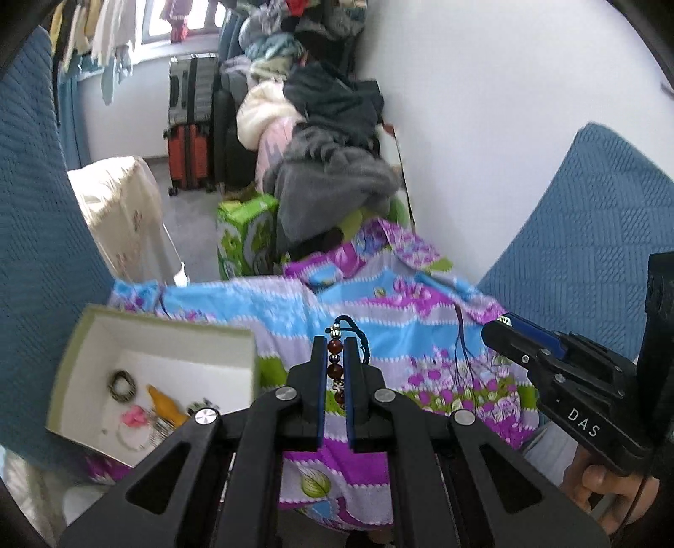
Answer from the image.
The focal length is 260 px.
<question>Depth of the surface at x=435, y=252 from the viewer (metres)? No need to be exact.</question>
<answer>0.64 metres</answer>
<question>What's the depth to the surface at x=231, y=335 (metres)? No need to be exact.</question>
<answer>0.26 metres</answer>
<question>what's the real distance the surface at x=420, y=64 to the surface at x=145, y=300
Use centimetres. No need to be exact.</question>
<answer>106 centimetres</answer>
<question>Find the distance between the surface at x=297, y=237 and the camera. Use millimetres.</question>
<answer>711 millimetres</answer>
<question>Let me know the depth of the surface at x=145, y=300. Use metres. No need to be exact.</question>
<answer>0.35 metres</answer>
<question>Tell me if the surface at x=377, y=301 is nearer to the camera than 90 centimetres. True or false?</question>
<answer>True</answer>
